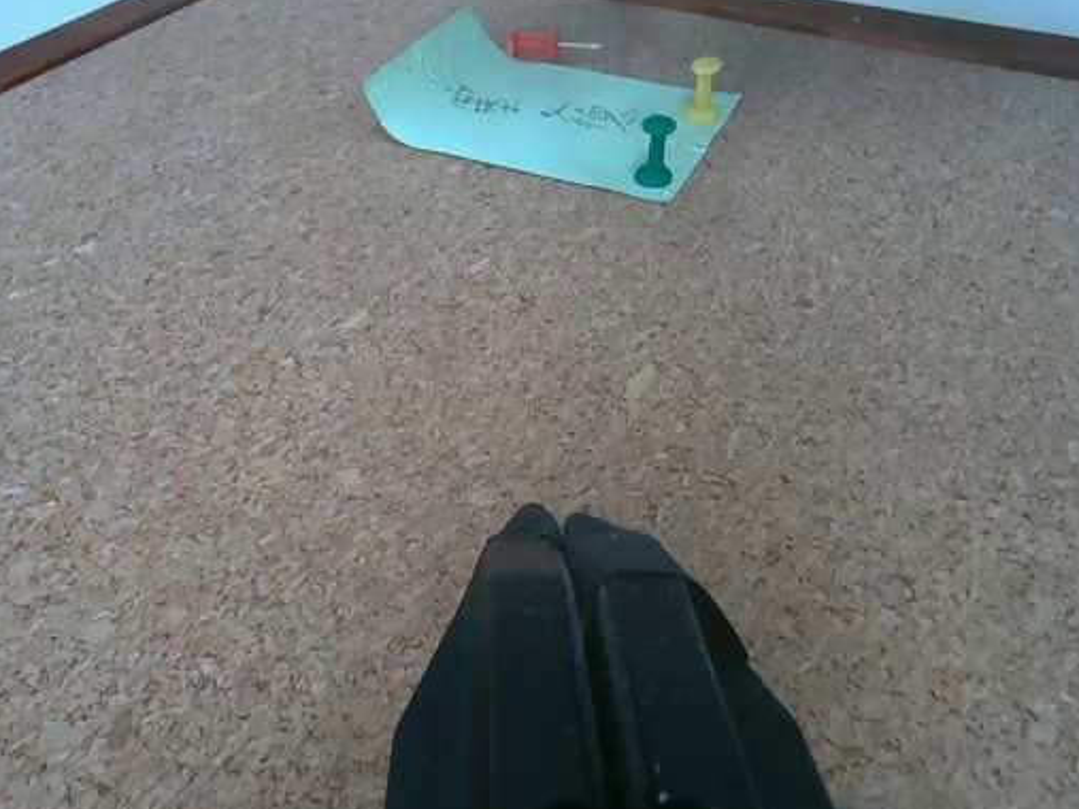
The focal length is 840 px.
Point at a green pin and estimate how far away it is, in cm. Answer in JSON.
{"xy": [656, 150], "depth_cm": 16.5}
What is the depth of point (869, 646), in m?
0.098
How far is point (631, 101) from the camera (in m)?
0.192
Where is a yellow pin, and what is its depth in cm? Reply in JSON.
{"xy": [705, 88], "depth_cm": 18.0}
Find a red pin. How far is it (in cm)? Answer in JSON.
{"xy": [552, 47], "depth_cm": 21.3}
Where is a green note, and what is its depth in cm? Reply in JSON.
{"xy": [543, 109], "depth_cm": 19.1}
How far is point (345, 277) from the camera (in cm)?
15.1
